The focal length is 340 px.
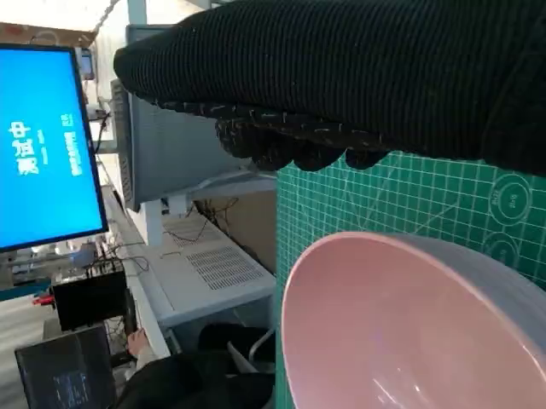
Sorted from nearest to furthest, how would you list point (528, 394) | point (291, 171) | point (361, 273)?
point (528, 394) → point (361, 273) → point (291, 171)

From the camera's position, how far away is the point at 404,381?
0.223 m

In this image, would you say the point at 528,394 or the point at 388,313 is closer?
the point at 528,394

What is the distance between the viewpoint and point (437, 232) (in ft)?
0.822

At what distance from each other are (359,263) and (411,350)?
6.8cm

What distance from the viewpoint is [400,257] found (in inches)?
7.60

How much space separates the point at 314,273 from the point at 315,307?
30mm

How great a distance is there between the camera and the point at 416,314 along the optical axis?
0.208 meters

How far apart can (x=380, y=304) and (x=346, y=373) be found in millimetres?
58

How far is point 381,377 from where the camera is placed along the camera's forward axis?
231mm

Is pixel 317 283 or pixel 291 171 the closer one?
pixel 317 283

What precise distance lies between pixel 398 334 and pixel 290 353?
0.245 ft

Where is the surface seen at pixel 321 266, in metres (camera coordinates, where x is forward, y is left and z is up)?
(0.211, -0.030, -0.039)

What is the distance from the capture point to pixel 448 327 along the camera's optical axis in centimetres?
19.4

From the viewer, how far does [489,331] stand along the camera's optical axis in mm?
172

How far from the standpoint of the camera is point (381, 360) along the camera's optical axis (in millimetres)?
231

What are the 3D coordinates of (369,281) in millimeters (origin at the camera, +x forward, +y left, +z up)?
(215, -61, -49)

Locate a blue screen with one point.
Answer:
(43, 144)
